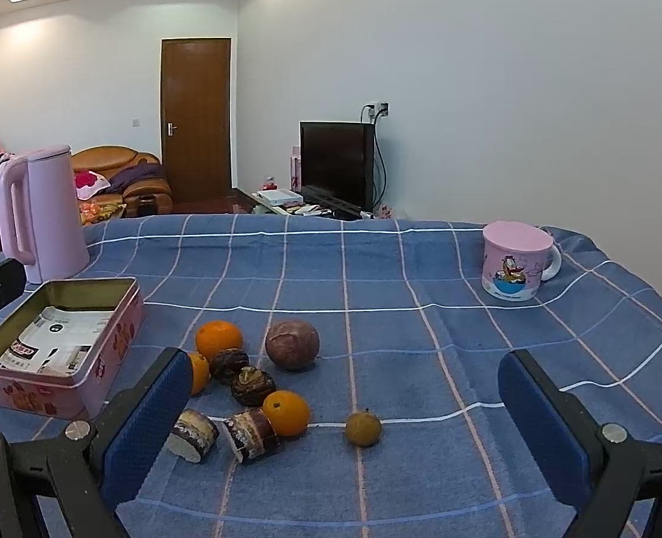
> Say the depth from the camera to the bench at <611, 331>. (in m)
Approximately 0.3 m.
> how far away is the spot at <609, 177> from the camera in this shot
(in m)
The depth is 0.8 m.
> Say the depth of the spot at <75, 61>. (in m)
3.0 m, roughly.
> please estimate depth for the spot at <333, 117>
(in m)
About 2.2 m from the camera.
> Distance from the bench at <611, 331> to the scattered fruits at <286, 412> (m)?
0.4 m
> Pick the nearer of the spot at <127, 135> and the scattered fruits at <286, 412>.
The nearer one is the scattered fruits at <286, 412>.
